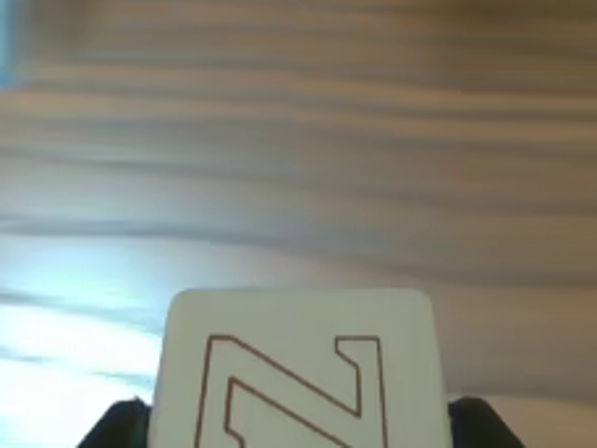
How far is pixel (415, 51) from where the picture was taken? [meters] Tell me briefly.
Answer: About 0.170 metres.
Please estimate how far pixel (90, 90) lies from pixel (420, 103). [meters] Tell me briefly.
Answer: Close to 0.069 metres.
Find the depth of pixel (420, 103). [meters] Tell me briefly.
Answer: 0.173 metres.
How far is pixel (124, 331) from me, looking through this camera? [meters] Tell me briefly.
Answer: 0.195 metres or so.
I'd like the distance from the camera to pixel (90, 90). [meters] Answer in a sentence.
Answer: It's about 0.178 metres away.
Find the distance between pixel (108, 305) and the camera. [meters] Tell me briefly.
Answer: Somewhere near 0.193 metres.
